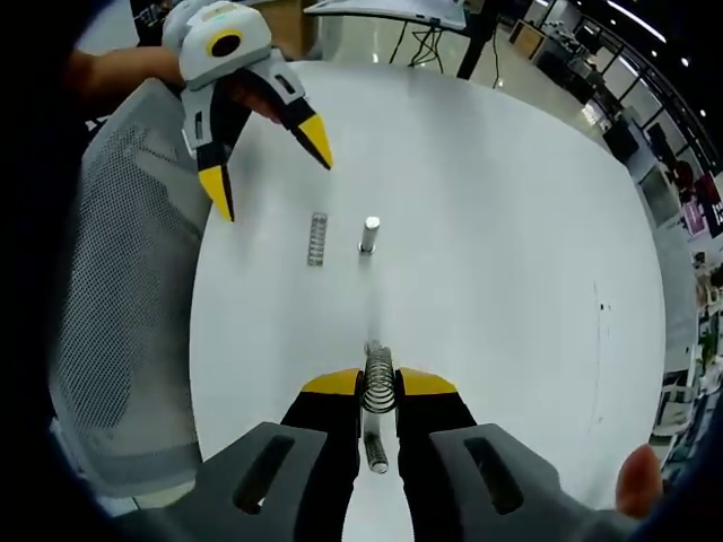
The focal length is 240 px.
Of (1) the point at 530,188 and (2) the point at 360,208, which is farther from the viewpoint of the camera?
(1) the point at 530,188

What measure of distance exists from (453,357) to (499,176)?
0.839ft

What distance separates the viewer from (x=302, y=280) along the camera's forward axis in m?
0.222

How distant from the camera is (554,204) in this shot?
296 mm

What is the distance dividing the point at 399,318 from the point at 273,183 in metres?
0.203

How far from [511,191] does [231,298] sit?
1.230ft

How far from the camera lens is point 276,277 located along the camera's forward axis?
0.722ft

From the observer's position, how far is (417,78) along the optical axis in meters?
0.350

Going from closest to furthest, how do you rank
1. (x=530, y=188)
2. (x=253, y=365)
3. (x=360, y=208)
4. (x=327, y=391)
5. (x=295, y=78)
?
(x=327, y=391)
(x=295, y=78)
(x=253, y=365)
(x=360, y=208)
(x=530, y=188)

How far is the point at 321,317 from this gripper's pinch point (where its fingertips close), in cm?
10.3

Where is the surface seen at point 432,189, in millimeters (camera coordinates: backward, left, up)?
(-269, -73, 95)

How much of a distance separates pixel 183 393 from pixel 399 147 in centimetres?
40.9

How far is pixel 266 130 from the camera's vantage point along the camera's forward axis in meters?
0.274

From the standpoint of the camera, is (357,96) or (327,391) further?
(357,96)

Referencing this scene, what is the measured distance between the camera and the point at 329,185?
0.837ft

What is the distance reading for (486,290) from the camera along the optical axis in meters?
0.240

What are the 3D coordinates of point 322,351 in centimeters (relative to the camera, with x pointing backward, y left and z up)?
(-20.5, 4.4, -7.5)

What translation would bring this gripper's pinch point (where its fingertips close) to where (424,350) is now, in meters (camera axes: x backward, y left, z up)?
(-0.089, -0.047, -0.016)

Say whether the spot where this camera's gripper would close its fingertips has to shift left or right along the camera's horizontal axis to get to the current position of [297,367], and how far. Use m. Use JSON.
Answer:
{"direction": "left", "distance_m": 0.071}

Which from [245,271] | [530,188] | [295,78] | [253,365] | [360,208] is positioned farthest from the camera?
[530,188]

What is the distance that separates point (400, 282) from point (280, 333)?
12.4 centimetres

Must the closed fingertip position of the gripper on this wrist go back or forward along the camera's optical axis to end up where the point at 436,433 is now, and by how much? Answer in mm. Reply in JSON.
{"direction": "back", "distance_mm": 71}

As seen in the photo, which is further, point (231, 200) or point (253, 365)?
point (253, 365)

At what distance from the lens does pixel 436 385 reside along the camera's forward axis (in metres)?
0.087

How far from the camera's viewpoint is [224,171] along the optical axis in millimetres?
149

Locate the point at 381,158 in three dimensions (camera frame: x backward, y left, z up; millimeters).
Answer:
(-274, -13, 135)

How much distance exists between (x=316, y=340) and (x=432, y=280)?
0.413ft
